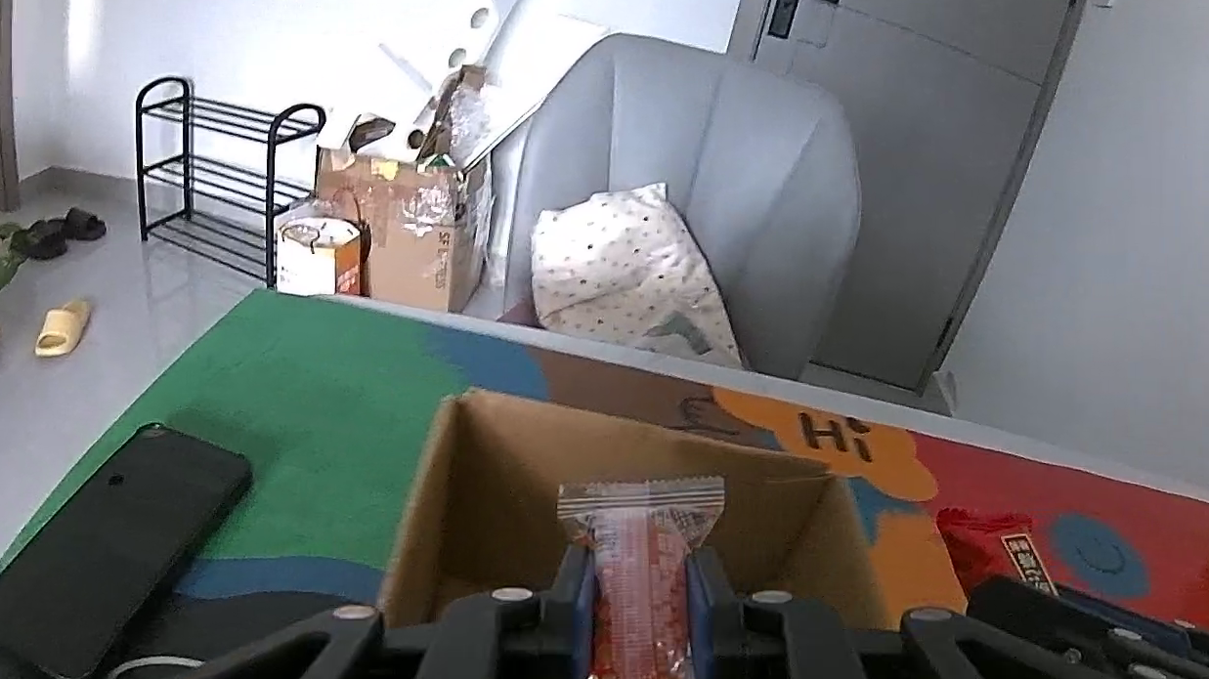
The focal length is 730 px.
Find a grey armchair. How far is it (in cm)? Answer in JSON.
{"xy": [751, 153], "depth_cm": 100.2}
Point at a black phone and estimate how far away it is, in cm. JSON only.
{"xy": [138, 520], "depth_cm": 28.0}
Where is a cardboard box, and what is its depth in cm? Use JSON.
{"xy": [480, 524], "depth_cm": 29.4}
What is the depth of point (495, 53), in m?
1.70
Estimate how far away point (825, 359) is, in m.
2.16
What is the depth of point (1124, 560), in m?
0.45
